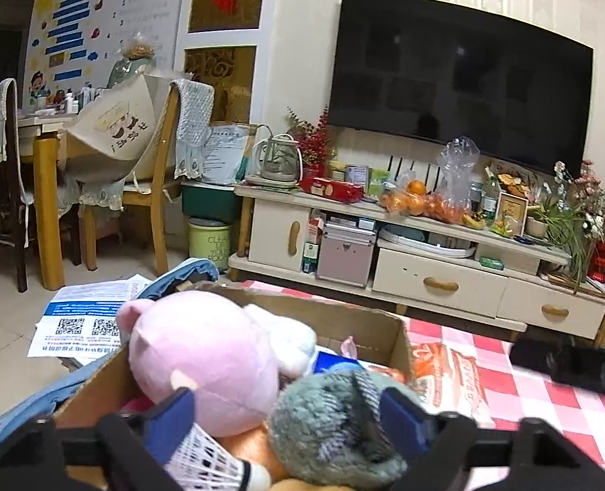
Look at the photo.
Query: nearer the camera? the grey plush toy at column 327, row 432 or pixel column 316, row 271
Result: grey plush toy at column 327, row 432
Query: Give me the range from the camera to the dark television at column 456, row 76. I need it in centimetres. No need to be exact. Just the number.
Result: 140
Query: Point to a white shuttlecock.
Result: column 214, row 464
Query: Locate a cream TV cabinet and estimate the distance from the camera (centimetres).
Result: column 436, row 262, 135 centimeters
